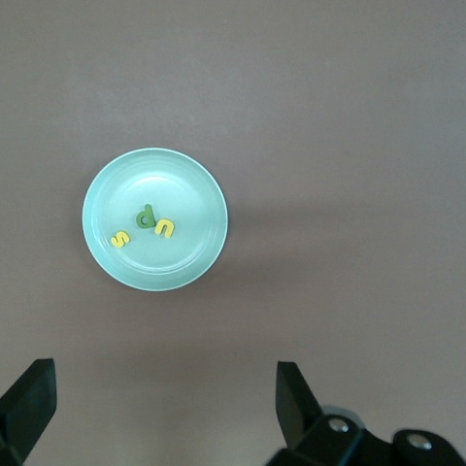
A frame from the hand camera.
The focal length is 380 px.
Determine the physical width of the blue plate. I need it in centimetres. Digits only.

19.9

